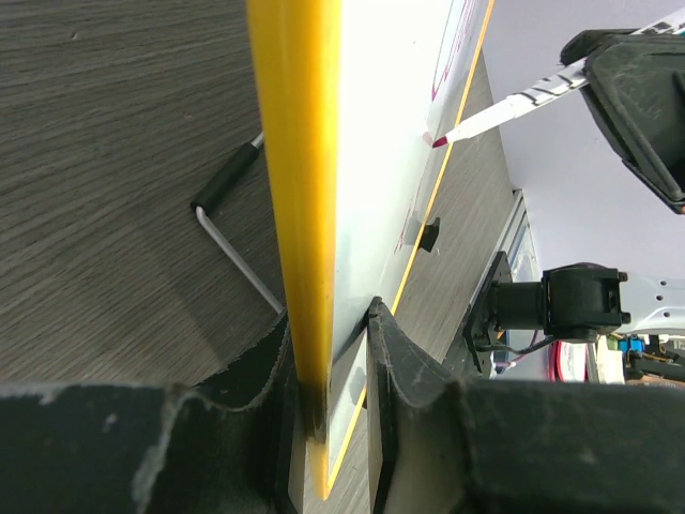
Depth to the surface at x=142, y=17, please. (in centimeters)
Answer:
Maybe 19.1 cm.
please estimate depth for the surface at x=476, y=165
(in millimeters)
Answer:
About 570 mm.
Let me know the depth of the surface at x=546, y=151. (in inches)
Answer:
27.4 in from the camera.
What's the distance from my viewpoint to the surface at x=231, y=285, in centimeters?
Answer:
The surface at x=231, y=285 sits about 22.1 cm away.
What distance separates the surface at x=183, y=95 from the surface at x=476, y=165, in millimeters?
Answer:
It comes to 450 mm.
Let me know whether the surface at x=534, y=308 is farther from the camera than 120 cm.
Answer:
No
